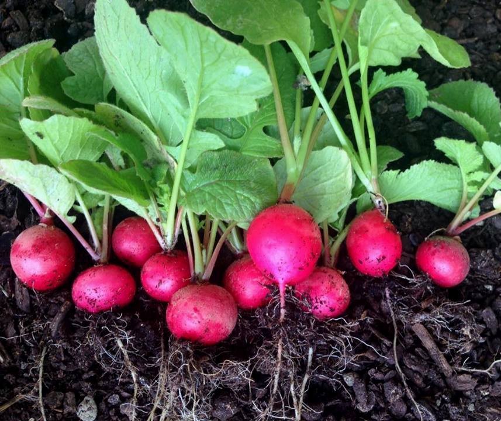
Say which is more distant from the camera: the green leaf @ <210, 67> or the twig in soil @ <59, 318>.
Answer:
The twig in soil.
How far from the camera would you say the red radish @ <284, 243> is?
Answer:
34.3 centimeters.
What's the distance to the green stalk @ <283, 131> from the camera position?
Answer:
36.8 centimeters.
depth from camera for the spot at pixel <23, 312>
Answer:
38.5 centimeters.
